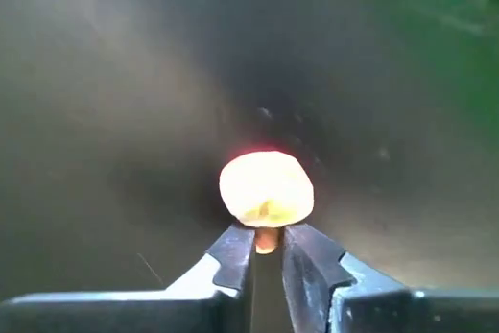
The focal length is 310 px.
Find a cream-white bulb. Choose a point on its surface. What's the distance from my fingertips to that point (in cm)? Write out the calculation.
Where the fingertips would meet: pixel (272, 226), depth: about 10.9 cm
Cream-white bulb: pixel (266, 188), depth: about 10.2 cm
Ahead = object depth - fingertip depth = 10.2 - 10.9 = -0.7 cm
Right of the fingertips: about -0.3 cm
Down from the fingertips: about -1.3 cm
Distance = sqrt(ahead^2 + right^2 + down^2) = sqrt((-0.7)^2 + (-0.3)^2 + (-1.3)^2) = 1.5 cm
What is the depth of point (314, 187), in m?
0.111
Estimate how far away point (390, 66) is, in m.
0.101
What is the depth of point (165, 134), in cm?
10.9
